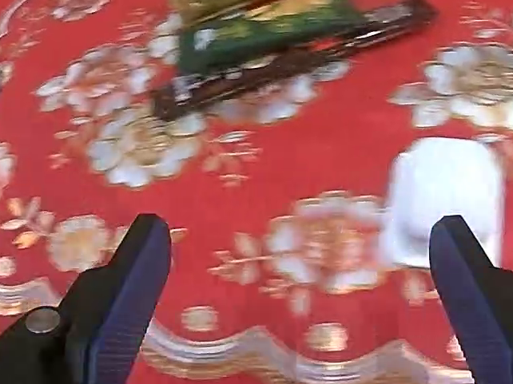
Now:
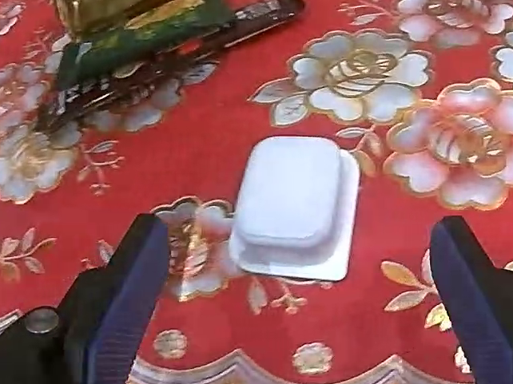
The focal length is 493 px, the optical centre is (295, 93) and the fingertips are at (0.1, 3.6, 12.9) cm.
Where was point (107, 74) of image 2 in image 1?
[235, 64]
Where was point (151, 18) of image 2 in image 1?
[277, 12]
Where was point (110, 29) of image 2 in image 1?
[226, 18]
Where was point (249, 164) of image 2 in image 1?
[399, 162]
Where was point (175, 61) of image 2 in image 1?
[306, 56]
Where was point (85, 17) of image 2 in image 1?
[199, 4]
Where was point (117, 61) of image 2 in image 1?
[249, 52]
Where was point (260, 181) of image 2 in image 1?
[422, 179]
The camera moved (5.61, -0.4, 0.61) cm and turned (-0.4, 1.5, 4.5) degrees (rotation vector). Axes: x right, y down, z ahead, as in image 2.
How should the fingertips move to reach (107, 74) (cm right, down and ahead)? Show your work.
Match in image 1: (235, 64)
Lens distortion: too large to triangulate
Depth by eye: about 22.6 cm
Right of the camera: about -9.1 cm
Down from the camera: about -0.9 cm
Offset = (right, down, depth) - fingertips = (-9.1, -0.9, 22.6) - (0.1, 3.6, 12.9) = (-9.2, -4.5, 9.7) cm
Is that point where the fingertips would close? no
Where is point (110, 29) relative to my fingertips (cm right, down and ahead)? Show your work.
Match in image 1: (226, 18)
Lens distortion: too large to triangulate
Depth by eye: about 24.9 cm
Right of the camera: about -9.9 cm
Down from the camera: about -3.5 cm
Offset = (right, down, depth) - fingertips = (-9.9, -3.5, 24.9) - (0.1, 3.6, 12.9) = (-10.0, -7.1, 12.0) cm
Is that point where the fingertips would close? no
